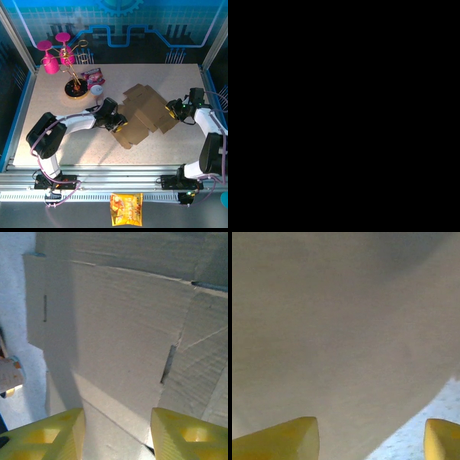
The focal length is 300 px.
Report the depth value at the brown panel near (314,279). Measure in cm. Answer in JSON. Answer: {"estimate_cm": 10.0}
What's the distance from my viewpoint to the point at (250,361)? Measure in cm. Answer in JSON. Answer: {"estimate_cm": 10.4}
I want to know how far the point at (336,249) is from the camera. Measure in cm. Answer in JSON. Answer: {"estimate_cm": 9.8}
Give me the depth of the point at (250,278). Measure in cm. Answer in JSON. Answer: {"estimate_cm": 8.7}
Can you tell how far the point at (386,310) is from the camera? Measure in cm. Answer in JSON. Answer: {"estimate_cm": 12.9}
Checking: how far is the brown panel near (314,279) from the point at (250,278)? Measure in cm. Answer in JSON. Answer: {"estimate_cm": 2.1}
Determine the distance from the point at (301,282) to the point at (290,359). Measure in cm. Answer in JSON. Answer: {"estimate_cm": 3.1}
How far is it from the point at (260,435) over to the point at (250,361)? Measure in cm. Answer in JSON. Answer: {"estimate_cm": 3.1}
